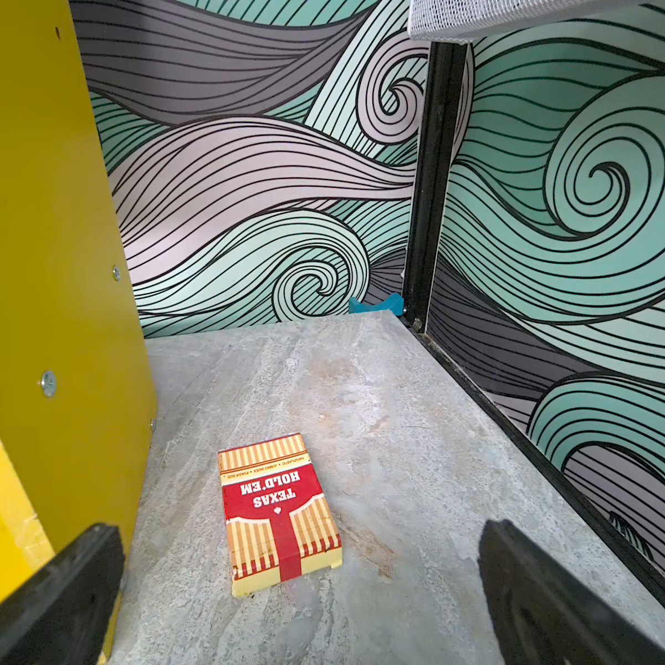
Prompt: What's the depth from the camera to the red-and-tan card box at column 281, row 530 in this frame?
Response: 22.7 cm

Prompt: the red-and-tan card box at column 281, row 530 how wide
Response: 6.4 cm

